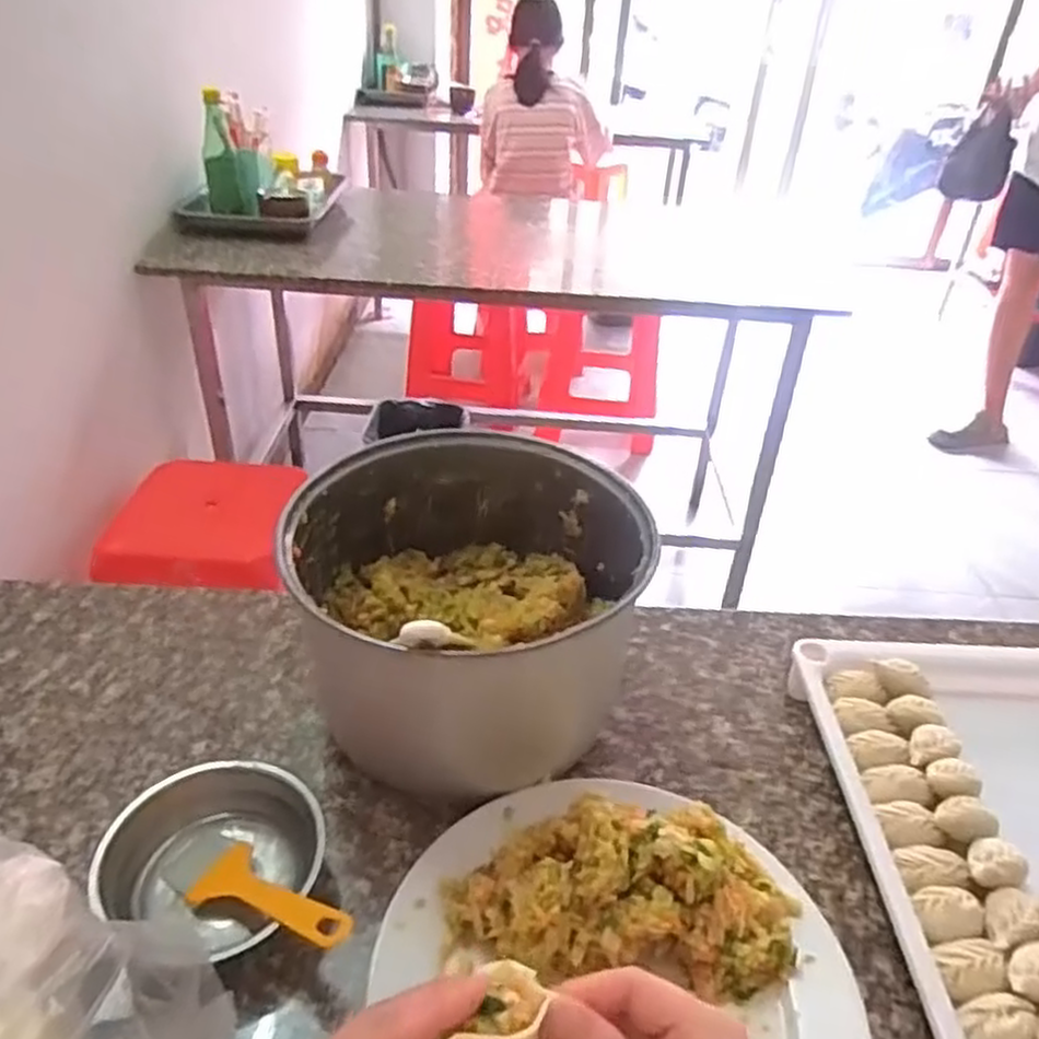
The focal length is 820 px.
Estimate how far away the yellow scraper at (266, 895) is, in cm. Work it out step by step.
Edge pixels: (200, 875), (352, 924)
Real size ≈ 8.7 cm
Apparent size = sqrt((352 - 200)^2 + (924 - 875)^2) = 160 px
Depth = focal length * real size / apparent size = 820 * 8.7 / 160 = 44.6 cm
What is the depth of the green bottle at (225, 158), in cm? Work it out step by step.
Edge pixels: (209, 87), (227, 215)
Real size ≈ 22.6 cm
Apparent size = sqrt((227 - 209)^2 + (215 - 87)^2) = 129 px
Depth = focal length * real size / apparent size = 820 * 22.6 / 129 = 143.7 cm
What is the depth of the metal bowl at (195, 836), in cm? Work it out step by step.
Edge pixels: (90, 864), (323, 864)
Real size ≈ 13.5 cm
Apparent size = 323 - 90 = 233 px
Depth = focal length * real size / apparent size = 820 * 13.5 / 233 = 47.5 cm
